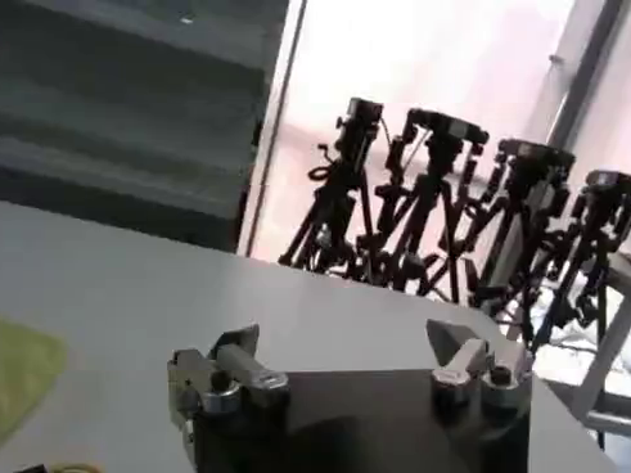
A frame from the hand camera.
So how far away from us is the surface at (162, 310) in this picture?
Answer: approximately 0.42 m
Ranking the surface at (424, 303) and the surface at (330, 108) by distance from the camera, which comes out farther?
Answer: the surface at (330, 108)
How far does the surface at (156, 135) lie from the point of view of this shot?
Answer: approximately 1.37 m
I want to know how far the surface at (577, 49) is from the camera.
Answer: approximately 1.55 m
